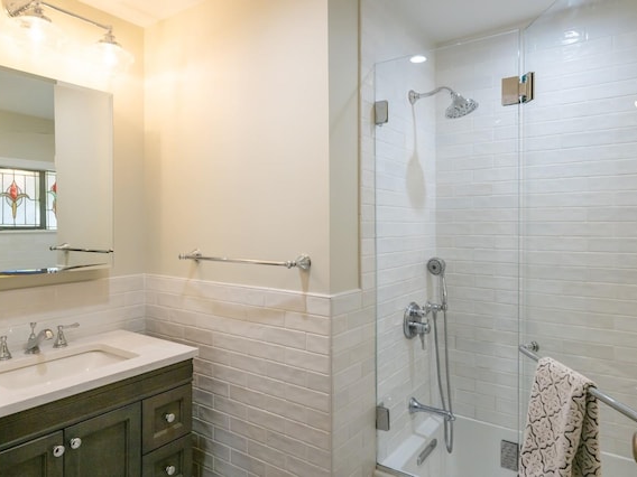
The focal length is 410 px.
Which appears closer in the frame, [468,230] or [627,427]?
[627,427]

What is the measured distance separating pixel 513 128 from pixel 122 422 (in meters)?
2.19

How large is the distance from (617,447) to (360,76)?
6.42 feet

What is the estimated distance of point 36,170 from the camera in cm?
181

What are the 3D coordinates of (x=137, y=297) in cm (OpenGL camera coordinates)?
(-98, -32, -223)

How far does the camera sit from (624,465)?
1726 millimetres

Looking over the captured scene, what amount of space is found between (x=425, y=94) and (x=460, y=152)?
0.39m

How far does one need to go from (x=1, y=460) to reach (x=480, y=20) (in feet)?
9.13

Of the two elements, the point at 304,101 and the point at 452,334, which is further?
the point at 452,334

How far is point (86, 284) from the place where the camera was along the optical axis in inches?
79.6

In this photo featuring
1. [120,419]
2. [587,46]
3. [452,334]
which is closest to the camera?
[120,419]

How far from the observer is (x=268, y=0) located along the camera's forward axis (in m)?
1.74

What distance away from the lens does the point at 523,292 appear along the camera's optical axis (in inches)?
80.4

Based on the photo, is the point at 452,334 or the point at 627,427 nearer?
the point at 627,427

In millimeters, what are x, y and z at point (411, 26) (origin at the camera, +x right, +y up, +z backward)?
(505, 1157, -2194)

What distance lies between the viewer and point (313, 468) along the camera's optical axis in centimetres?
161

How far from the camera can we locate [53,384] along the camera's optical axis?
141 cm

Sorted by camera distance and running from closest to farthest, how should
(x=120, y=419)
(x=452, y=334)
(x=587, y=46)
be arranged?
(x=120, y=419)
(x=587, y=46)
(x=452, y=334)

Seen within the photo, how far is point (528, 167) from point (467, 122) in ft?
1.30

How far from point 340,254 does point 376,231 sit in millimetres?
310

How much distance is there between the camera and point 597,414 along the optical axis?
124 centimetres

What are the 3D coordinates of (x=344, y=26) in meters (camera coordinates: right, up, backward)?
(0.11, 0.88, -1.68)

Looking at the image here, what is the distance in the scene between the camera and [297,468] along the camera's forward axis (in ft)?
5.44
